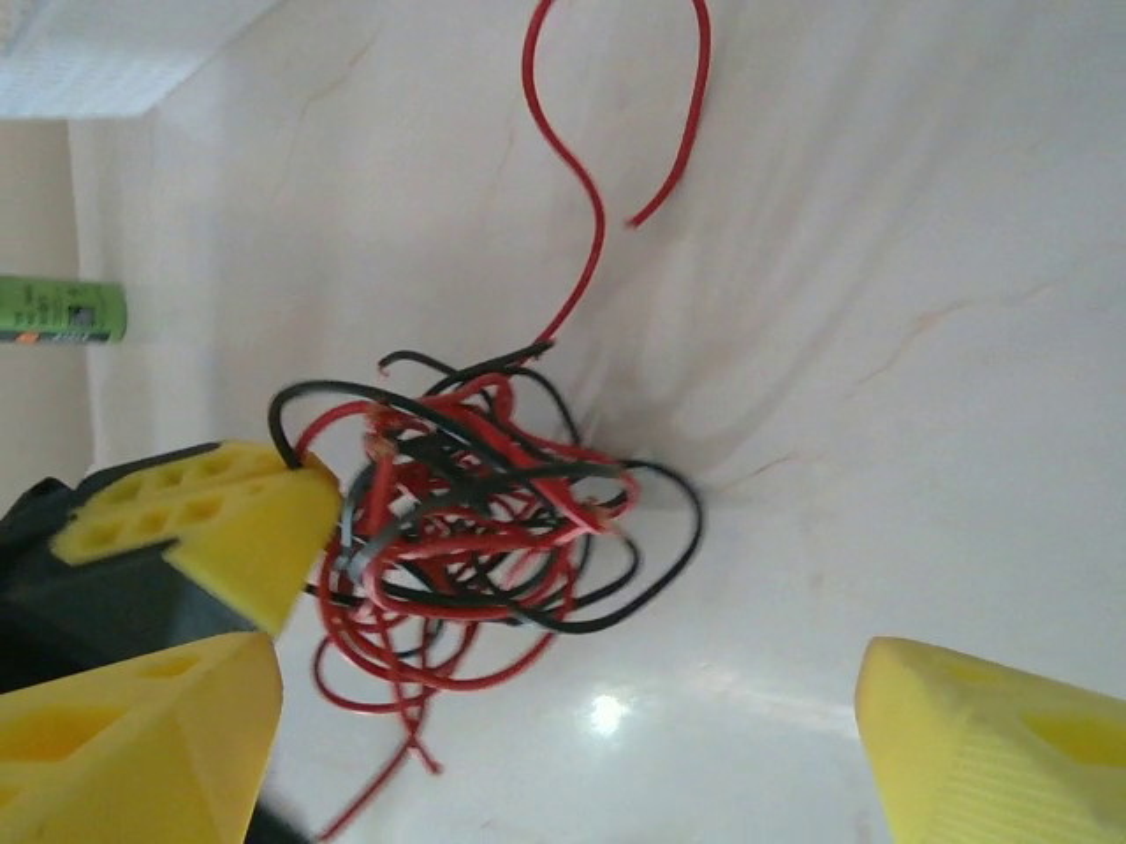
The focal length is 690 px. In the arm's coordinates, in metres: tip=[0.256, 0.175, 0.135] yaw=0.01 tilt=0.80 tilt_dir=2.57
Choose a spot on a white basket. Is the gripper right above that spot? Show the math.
White basket: pixel (76, 57)
Going straight down, the gripper lands at: (862, 526)
Gap right in the picture ≈ -0.369 m
Gap up in the picture ≈ 0.205 m
Picture right, in the arm's axes = (cos(yaw), sin(yaw)) = (cos(0.01), sin(0.01)) = (1.000, 0.010)
Picture up, in the arm's axes = (-sin(yaw), cos(yaw)) = (-0.010, 1.000)
Move = gap right * picture right + gap up * picture up = -0.369 * (1.000, 0.010) + 0.205 * (-0.010, 1.000) = (-0.371, 0.201) m
Goal = tip + move = (0.256, 0.175) + (-0.371, 0.201) = (-0.115, 0.376) m
Distance to move = sqrt((-0.371)^2 + 0.201^2) = 0.422 m
Lined up (within 0.02 m)? 0.422 >= 0.02, so no
